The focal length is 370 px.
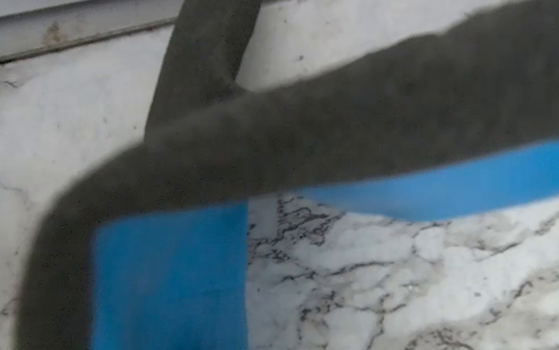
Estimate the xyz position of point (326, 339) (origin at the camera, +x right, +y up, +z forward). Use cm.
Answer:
(1.6, -5.1, 11.7)

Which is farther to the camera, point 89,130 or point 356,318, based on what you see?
point 89,130

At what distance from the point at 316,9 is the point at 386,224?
81mm

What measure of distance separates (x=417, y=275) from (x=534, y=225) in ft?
0.139

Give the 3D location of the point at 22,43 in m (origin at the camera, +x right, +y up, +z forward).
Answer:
(-0.099, 0.047, 0.152)

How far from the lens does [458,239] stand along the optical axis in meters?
0.121

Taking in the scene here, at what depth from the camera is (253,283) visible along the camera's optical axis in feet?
0.404

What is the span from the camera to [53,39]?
5.94 inches

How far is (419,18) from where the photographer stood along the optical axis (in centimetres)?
14.2

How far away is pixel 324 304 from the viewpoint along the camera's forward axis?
12.0cm

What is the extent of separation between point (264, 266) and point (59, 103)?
0.095 meters

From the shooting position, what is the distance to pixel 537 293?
0.115m

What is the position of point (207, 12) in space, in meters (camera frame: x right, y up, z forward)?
(-0.025, 0.052, 0.136)

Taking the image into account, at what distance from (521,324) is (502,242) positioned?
25 mm

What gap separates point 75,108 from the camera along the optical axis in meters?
0.141

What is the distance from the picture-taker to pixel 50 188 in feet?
0.439

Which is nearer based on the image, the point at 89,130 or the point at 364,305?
the point at 364,305

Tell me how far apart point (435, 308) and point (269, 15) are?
0.116m

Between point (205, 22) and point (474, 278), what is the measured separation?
122 mm

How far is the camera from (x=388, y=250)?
122 millimetres
